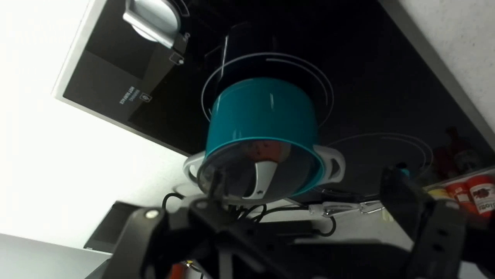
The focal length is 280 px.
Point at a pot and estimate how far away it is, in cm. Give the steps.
Location: (263, 162)
Endpoints: (184, 163), (316, 123)
Apparent span = √((316 − 184)² + (163 − 123)²) = 138 px
True span ≈ 12.6 cm
Depth = focal length × true span ÷ apparent span = 280 × 12.6 ÷ 138 = 25.6 cm
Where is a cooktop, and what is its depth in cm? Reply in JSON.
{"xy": [389, 109], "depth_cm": 30.8}
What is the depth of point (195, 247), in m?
0.12
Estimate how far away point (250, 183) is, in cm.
26.5
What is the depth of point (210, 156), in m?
0.24
